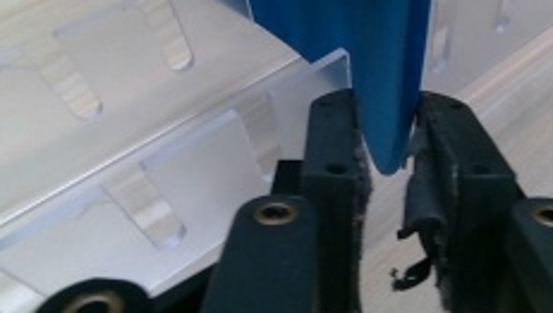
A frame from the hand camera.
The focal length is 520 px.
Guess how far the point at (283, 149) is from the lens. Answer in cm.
17.0 centimeters.
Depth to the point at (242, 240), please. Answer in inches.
2.7 inches.
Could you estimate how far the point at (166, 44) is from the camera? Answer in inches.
8.6 inches.
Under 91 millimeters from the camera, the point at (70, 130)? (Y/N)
N.
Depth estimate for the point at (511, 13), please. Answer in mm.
204 millimeters.
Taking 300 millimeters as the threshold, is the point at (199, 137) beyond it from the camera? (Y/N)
N.
